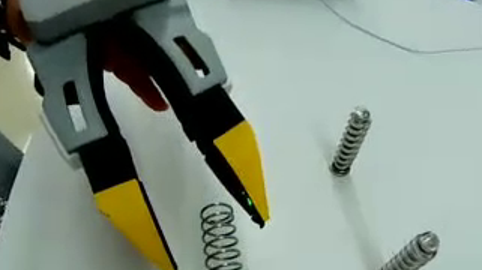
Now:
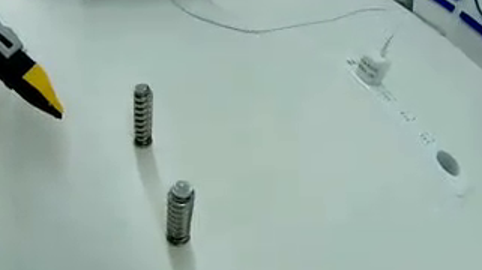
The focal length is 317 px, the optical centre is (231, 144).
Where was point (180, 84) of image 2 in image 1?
[363, 104]
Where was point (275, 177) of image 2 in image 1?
[463, 220]
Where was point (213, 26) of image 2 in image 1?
[377, 40]
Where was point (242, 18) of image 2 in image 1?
[400, 34]
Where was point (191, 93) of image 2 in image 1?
[376, 116]
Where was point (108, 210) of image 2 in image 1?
[309, 249]
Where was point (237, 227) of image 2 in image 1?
out of view
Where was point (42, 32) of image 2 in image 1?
hidden
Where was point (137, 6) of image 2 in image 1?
[292, 9]
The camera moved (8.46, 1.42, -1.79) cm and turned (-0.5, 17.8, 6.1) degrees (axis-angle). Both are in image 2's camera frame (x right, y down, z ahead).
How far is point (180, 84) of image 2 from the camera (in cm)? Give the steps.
Same point in image 1: (363, 104)
Lens distortion: too large to triangulate
Estimated depth ~ 33.4 cm
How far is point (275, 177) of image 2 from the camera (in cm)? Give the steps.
Same point in image 1: (463, 220)
Lens distortion: too large to triangulate
Estimated depth ~ 26.5 cm
